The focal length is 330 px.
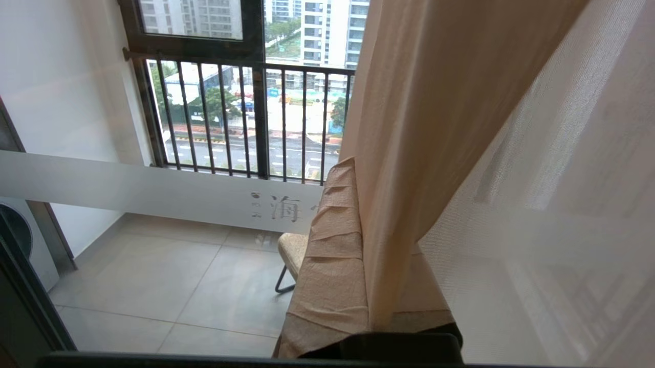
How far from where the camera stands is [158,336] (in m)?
1.327

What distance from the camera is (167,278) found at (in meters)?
1.534

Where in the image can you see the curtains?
(435, 128)

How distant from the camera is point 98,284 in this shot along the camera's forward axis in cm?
150.7

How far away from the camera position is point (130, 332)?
133.9 cm

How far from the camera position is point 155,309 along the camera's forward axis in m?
1.417

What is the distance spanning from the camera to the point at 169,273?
155.9 centimetres

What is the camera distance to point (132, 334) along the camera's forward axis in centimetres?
133.9
